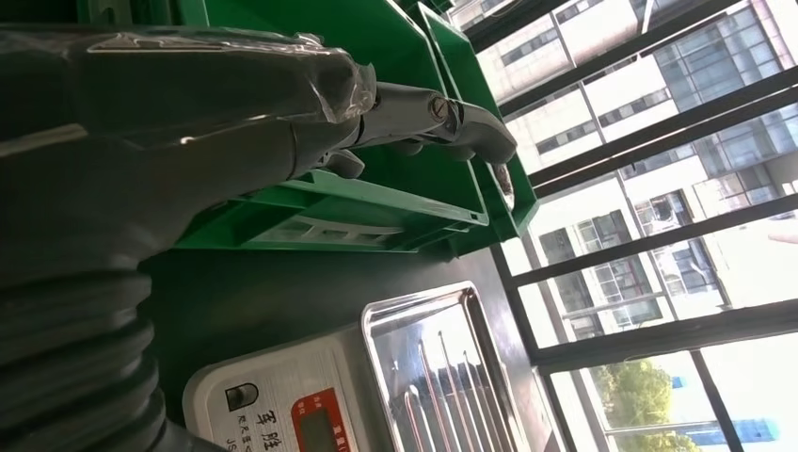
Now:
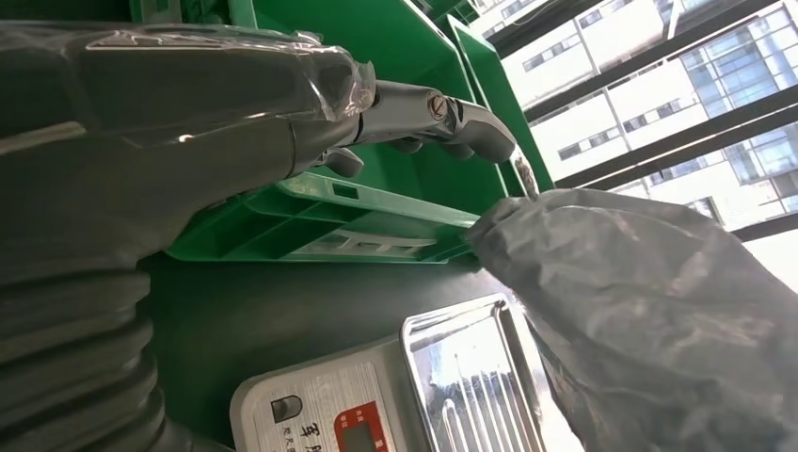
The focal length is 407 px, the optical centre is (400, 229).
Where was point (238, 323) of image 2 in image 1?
[194, 311]
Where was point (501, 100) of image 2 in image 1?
[474, 93]
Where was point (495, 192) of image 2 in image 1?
[465, 182]
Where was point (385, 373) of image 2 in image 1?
[344, 359]
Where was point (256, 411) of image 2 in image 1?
[210, 399]
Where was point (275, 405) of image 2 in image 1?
[230, 393]
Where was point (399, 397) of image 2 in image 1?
[359, 383]
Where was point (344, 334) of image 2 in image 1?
[309, 323]
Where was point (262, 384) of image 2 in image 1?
[216, 372]
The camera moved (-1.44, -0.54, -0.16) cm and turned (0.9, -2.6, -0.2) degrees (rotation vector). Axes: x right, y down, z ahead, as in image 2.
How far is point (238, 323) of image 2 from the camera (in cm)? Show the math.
Match in image 1: (194, 311)
Lens distortion: small
Corrected for the turn = (194, 311) rotated by (-0.9, 2.6, 0.2) degrees = (216, 315)
Shift in x = 216 − 238 = -22 px
Pixels from centre = 216 − 400 = -184 px
Depth = (focal length × move right − pixels from centre × move ahead) ÷ shift = (407 × (-1.44) − (-184) × (-0.16)) ÷ (-22) = (-586.08 − 29.44) ÷ (-22) = -615.52 ÷ (-22) = 28.0 cm
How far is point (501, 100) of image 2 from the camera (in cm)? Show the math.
Match in image 1: (474, 93)
Lens distortion: small
Corrected for the turn = (474, 93) rotated by (-0.9, 2.6, 0.2) degrees = (493, 99)
Shift in x = 493 − 501 = -8 px, too small to triangulate
Depth by eye ≈ 83.0 cm
